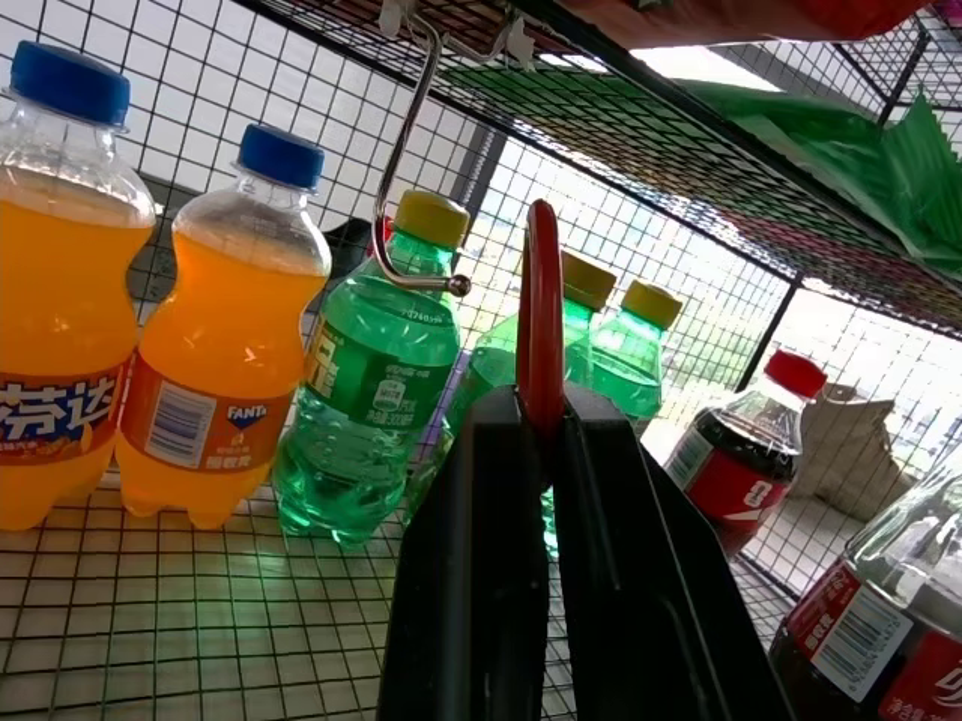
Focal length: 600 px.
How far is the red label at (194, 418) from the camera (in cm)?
21.2
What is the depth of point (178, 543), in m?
0.23
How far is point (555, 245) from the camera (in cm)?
8.5
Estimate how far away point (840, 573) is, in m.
0.20
